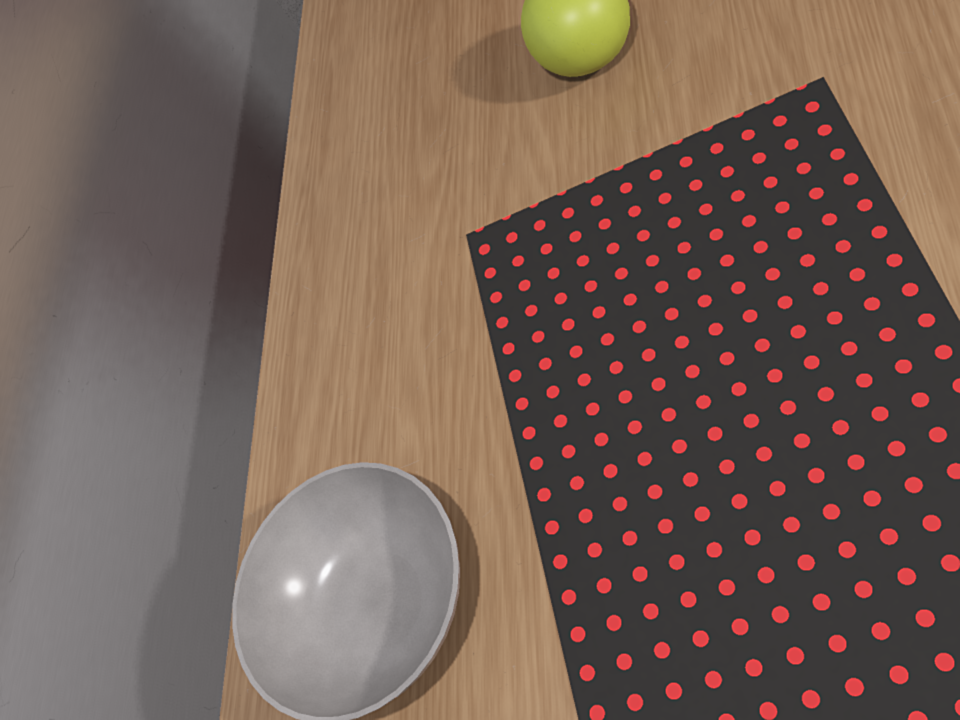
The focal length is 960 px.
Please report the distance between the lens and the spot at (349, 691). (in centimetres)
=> 55.0 cm.
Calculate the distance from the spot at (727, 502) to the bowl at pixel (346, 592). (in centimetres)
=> 23.8 cm.
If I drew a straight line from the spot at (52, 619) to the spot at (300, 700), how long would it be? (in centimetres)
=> 22.4 cm.
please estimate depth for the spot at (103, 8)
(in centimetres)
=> 83.3 cm.
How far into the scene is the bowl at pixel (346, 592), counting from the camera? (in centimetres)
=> 59.4 cm.
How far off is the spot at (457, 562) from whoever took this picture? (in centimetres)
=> 52.5 cm.
